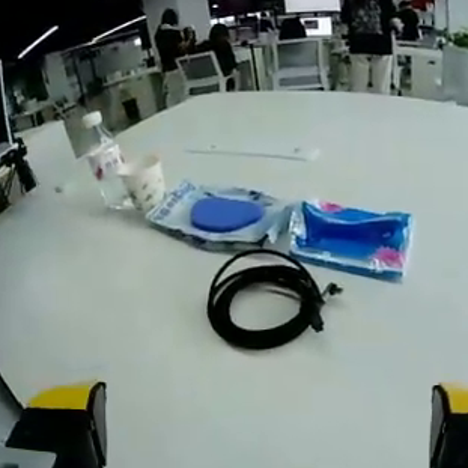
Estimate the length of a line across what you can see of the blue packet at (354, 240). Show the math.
Physical size ≈ 13.8 cm
Edges: (289, 232), (408, 248)
Size in the image = √((408 − 289)² + (248 − 232)²) = 120 px
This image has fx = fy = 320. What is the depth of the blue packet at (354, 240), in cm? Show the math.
Depth = focal length × physical size ÷ size in the image = 320 × 13.8 ÷ 120 = 36.8 cm
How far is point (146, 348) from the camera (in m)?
0.285
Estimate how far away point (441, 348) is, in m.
0.238
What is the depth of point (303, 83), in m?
2.566
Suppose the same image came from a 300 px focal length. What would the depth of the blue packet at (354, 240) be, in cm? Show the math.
Depth = focal length × physical size ÷ size in the image = 300 × 13.8 ÷ 120 = 34.5 cm
